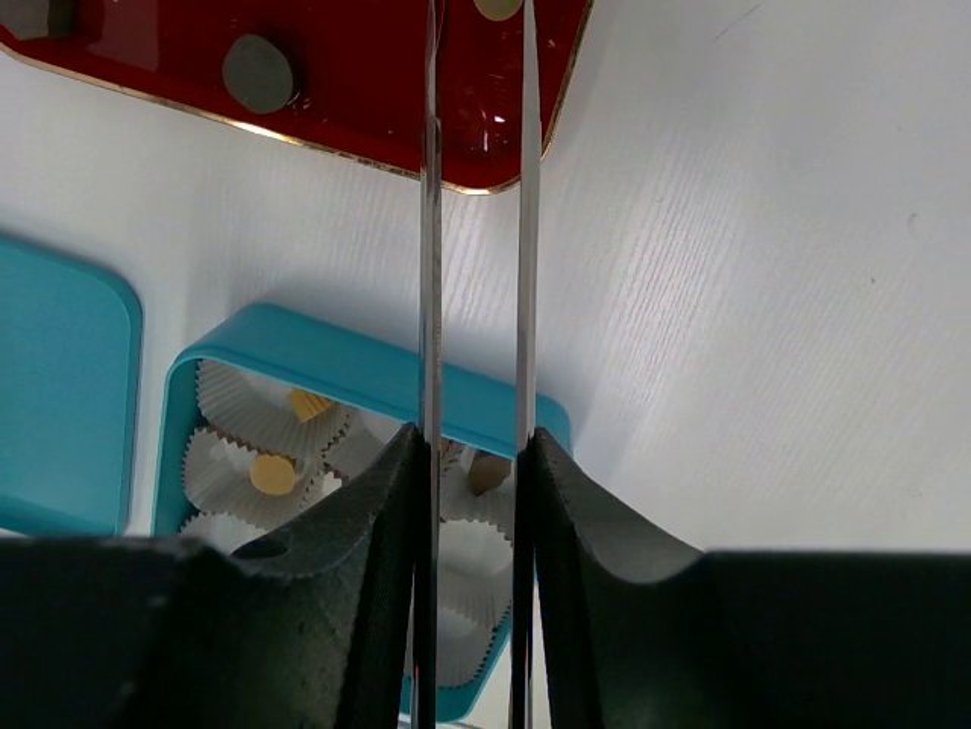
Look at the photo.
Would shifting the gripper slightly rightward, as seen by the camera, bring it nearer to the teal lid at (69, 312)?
no

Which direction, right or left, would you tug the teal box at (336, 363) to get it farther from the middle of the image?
left

